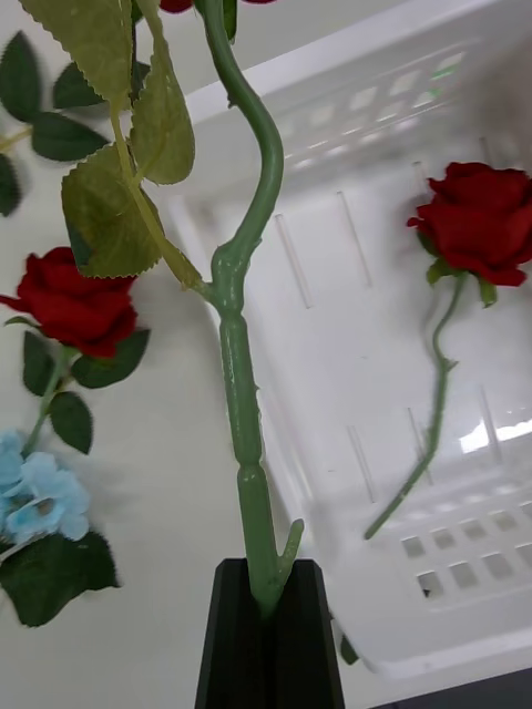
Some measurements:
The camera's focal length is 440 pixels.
distance camera to the spot at x=77, y=453	38 centimeters
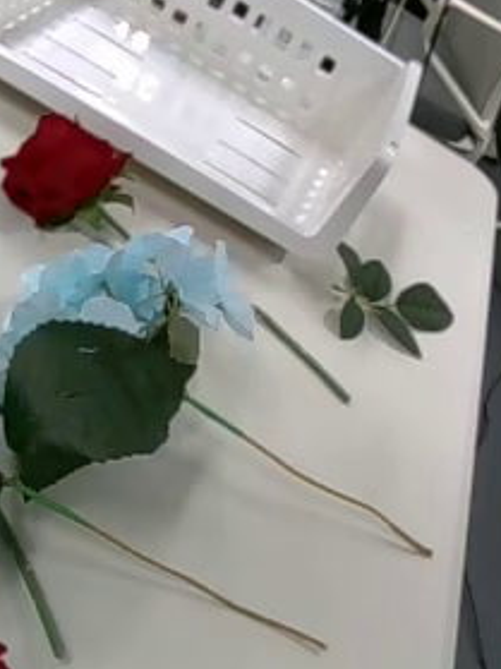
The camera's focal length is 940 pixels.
distance camera to the spot at x=365, y=190	74 centimeters
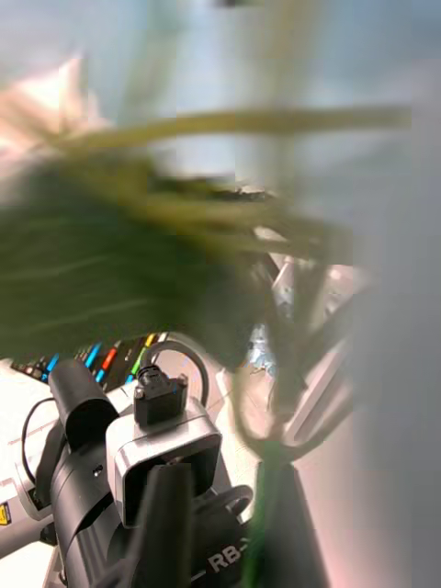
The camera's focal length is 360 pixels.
distance camera to the spot at x=307, y=413	73 centimeters
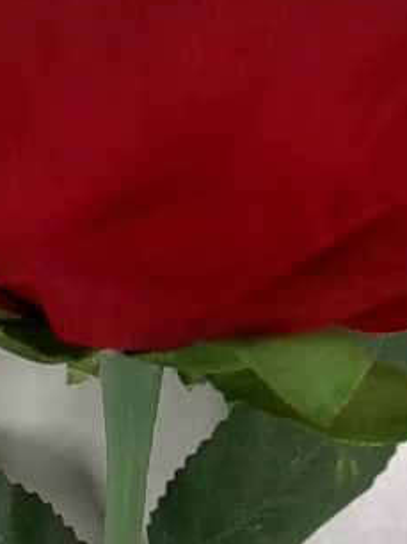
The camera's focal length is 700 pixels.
distance camera to the spot at x=271, y=475	12 centimeters
